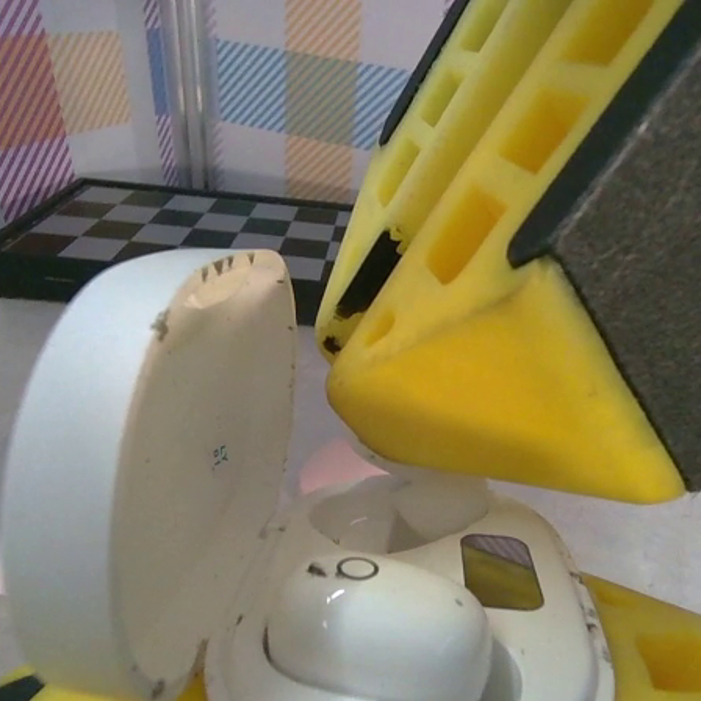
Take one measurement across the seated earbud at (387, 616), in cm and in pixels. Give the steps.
True size ≈ 1.3 cm
Edges: (355, 697), (408, 564)
Apparent size = √((408 − 355)² + (697 − 564)²) = 143 px
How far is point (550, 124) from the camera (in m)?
0.056
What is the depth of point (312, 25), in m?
0.642
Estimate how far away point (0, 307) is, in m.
0.468
